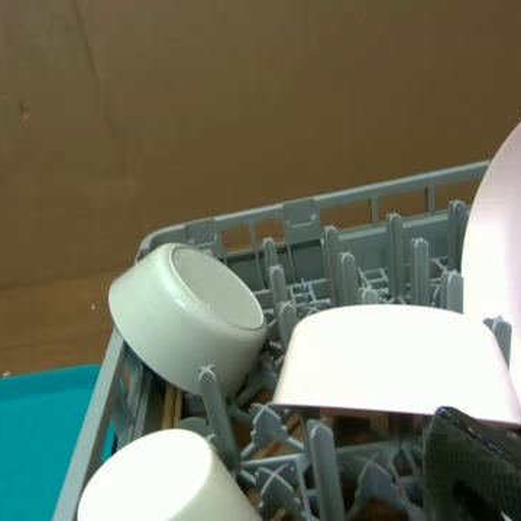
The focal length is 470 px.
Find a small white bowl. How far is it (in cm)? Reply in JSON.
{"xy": [185, 310], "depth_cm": 28.8}
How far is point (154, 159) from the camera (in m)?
0.588
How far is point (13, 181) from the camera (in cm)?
61.2
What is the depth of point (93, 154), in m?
0.589
